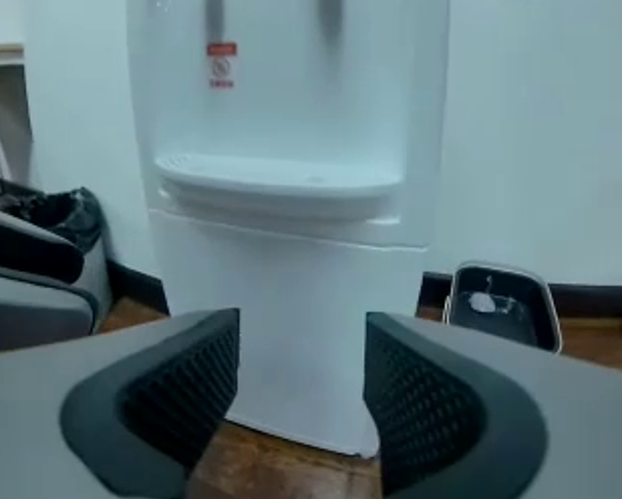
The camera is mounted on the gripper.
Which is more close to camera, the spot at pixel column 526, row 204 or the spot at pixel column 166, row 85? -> the spot at pixel column 166, row 85
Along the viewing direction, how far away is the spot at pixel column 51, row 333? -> 9.0cm
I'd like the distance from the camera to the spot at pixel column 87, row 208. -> 57.3cm
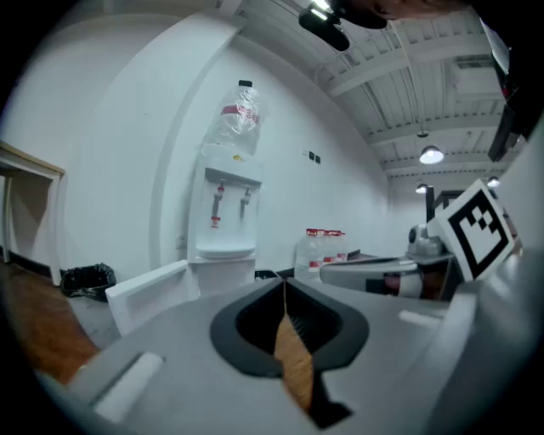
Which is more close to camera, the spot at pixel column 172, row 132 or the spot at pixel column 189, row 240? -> the spot at pixel column 189, row 240
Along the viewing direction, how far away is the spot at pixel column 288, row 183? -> 115.5cm
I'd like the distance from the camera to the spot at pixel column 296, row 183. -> 120.8cm
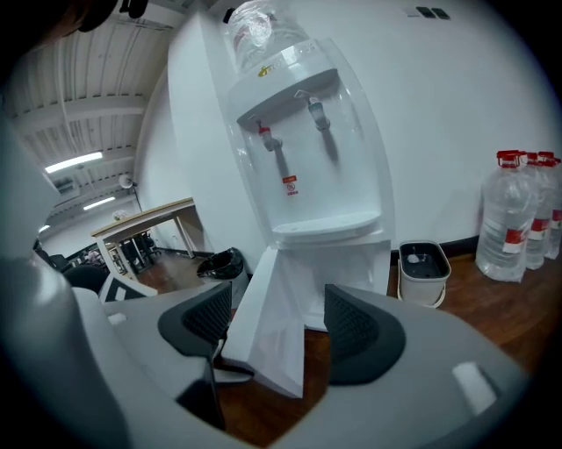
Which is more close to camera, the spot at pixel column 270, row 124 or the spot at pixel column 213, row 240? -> the spot at pixel column 270, row 124
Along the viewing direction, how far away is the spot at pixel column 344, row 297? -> 6.2cm
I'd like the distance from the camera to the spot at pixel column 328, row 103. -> 19.2cm
